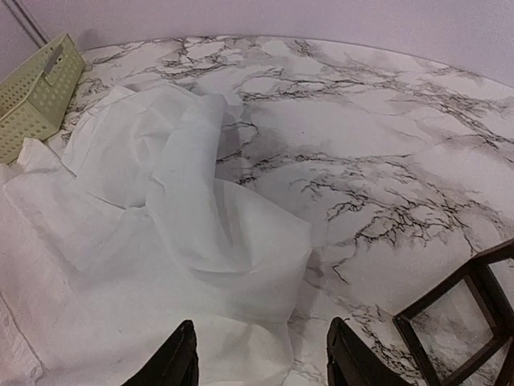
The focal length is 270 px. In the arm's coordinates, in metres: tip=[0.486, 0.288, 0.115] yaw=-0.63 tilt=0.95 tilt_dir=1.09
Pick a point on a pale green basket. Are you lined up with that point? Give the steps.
Pale green basket: pixel (36, 92)
Spot straight below the gripper: (284, 331)
Gap right in the image: about -0.318 m
Gap up in the image: about 0.263 m
Image right, in the arm's axes = (cos(yaw), sin(yaw)) = (cos(-0.63), sin(-0.63)) = (0.808, -0.589)
Image up, in the arm's axes = (-sin(yaw), cos(yaw)) = (0.589, 0.808)
Move = gap right * image right + gap up * image up = -0.318 * (0.808, -0.589) + 0.263 * (0.589, 0.808) = (-0.102, 0.400) m
Goal = tip + move = (0.486, 0.288) + (-0.102, 0.400) = (0.384, 0.688) m
Distance to move = sqrt((-0.102)^2 + 0.400^2) = 0.413 m
Lined up (within 0.02 m)? 0.413 >= 0.02, so no
